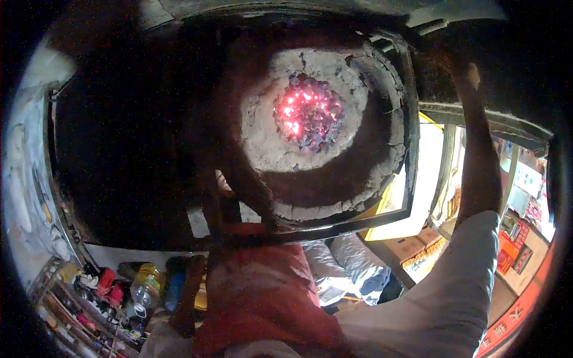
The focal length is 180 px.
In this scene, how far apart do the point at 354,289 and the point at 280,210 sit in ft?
3.15

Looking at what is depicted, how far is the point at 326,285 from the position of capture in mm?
960

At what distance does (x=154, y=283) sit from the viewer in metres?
1.10

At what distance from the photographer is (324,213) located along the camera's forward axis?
486mm

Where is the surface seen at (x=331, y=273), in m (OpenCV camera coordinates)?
(0.315, 0.585, 1.043)

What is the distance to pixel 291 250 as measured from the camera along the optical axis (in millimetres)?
625

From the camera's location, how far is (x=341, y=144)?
22.98 inches

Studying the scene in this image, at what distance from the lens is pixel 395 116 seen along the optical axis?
45.5 centimetres

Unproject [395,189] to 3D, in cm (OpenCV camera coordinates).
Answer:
(68.4, 4.7, 95.0)

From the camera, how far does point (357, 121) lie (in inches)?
22.28

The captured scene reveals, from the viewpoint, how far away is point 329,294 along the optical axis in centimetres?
105.1

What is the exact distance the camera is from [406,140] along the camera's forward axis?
453mm

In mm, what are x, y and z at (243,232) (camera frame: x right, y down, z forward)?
(-135, 177, 614)
